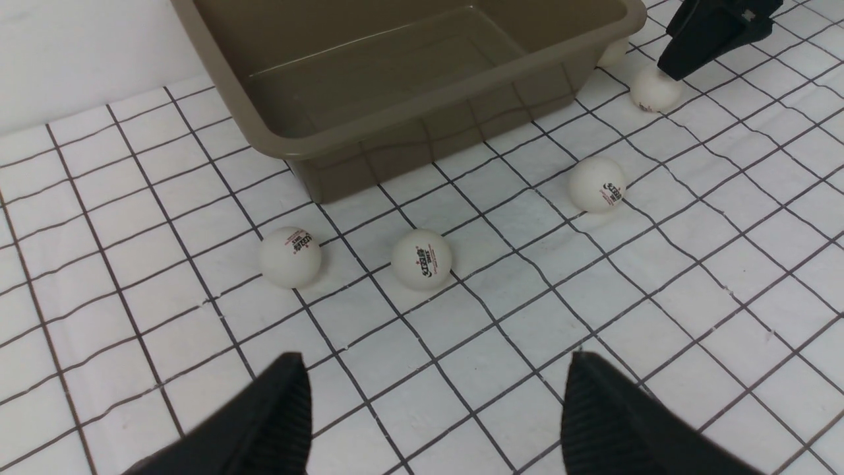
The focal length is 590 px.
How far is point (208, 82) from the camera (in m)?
0.521
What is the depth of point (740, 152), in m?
0.484
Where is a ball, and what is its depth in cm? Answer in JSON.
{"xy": [291, 253], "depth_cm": 37.3}
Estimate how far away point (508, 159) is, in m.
0.475
